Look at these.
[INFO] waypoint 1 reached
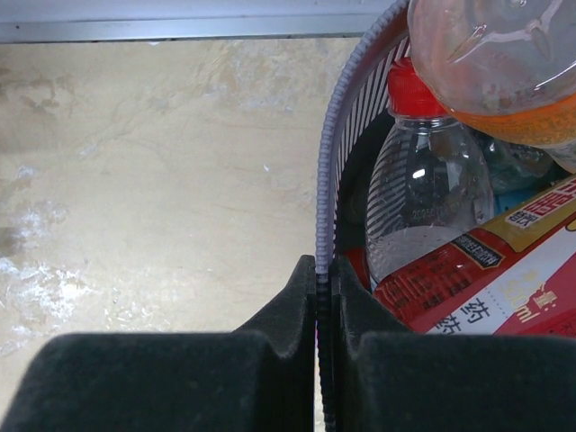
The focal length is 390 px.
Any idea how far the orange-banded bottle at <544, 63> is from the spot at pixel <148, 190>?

Somewhere around 16.0 inches.

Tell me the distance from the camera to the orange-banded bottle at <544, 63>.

About 3.5 inches.

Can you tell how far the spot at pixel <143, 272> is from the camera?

Around 17.1 inches.

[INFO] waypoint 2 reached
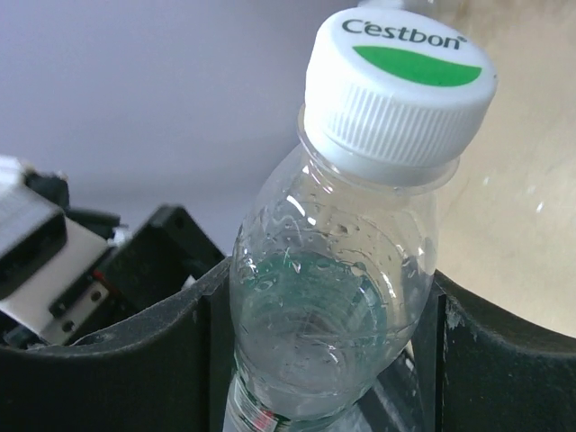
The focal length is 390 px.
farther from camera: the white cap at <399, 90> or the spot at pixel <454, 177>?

The spot at pixel <454, 177> is more distant.

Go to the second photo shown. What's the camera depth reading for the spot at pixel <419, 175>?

Looks like 3.7 inches.

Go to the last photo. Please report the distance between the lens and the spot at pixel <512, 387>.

2.3 inches.

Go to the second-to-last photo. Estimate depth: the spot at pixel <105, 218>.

17.3 inches or so.

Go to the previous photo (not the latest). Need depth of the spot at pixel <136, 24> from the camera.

It's 17.4 inches away.

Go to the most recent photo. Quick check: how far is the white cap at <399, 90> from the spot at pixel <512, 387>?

Close to 2.4 inches.

